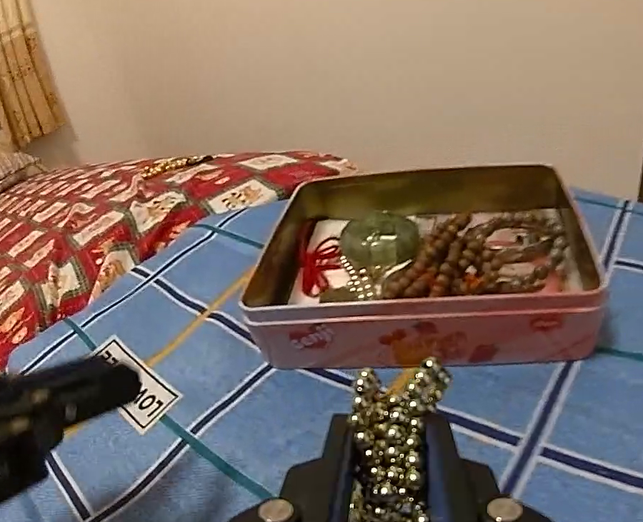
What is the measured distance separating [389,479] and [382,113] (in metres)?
1.425

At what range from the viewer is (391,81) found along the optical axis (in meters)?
1.320

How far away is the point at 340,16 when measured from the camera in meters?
1.279

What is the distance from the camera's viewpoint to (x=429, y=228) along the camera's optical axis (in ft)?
1.076

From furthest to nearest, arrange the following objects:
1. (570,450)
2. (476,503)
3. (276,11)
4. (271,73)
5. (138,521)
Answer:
(271,73) → (276,11) → (138,521) → (570,450) → (476,503)

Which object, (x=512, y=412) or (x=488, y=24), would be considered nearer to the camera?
(x=512, y=412)

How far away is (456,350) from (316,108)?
1.446 m

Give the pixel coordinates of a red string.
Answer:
(324,263)

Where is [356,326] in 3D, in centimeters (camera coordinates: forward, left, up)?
(22.1, -1.7, -3.3)

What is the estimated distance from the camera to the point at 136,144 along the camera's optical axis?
222.1 cm

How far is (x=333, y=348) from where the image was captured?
23.4 centimetres

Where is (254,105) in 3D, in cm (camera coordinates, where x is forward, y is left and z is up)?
(166.9, 27.8, 62.5)

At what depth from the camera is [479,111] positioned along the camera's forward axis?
1.221 m

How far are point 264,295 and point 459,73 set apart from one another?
1.174m

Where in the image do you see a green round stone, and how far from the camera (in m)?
(381, 241), 0.286 m

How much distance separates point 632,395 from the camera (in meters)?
0.168

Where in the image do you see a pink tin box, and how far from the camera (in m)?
(426, 341), 0.217 m

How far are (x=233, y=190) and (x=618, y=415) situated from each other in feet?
1.593

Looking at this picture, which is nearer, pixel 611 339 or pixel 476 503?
pixel 476 503

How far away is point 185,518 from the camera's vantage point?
18.0 cm
